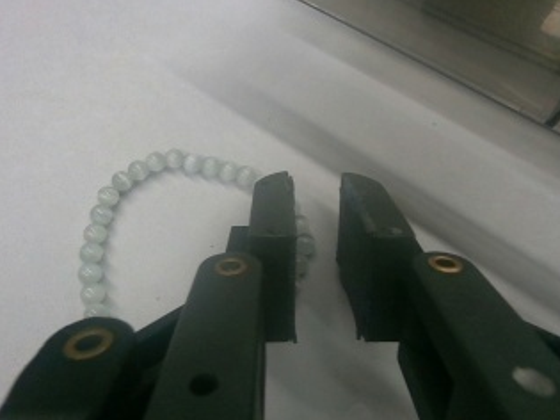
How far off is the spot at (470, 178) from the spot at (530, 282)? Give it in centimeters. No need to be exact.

Roughly 3cm

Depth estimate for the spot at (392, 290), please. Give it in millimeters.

Roughly 75mm

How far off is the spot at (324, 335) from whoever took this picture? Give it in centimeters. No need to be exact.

Roughly 10cm

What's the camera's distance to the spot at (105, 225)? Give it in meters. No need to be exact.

Roughly 0.11m

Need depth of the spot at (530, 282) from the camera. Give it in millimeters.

Roughly 103mm

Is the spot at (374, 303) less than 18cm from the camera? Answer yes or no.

Yes

